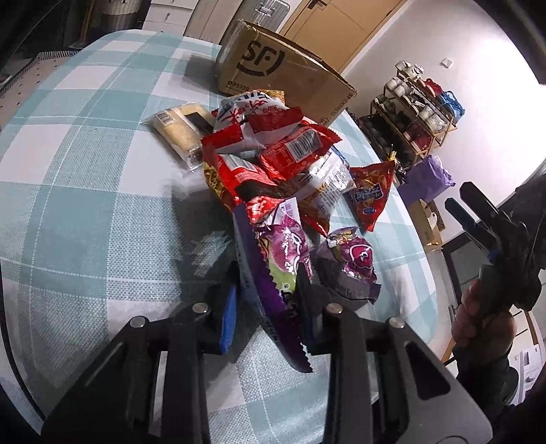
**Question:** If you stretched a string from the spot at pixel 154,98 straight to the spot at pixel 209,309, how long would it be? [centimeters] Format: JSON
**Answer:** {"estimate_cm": 23.8}

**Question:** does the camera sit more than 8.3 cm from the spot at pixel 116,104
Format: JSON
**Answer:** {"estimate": true}

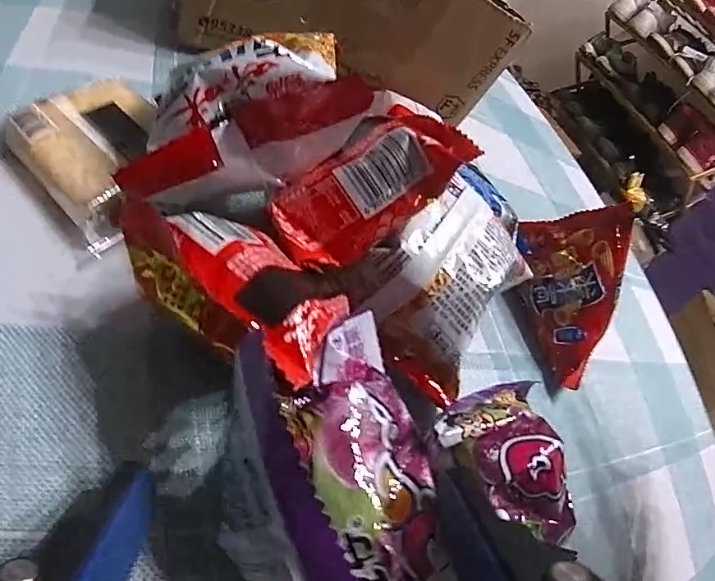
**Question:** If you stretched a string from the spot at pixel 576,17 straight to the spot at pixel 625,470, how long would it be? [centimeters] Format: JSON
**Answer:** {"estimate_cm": 235.7}

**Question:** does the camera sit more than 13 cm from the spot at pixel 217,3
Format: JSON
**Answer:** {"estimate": true}

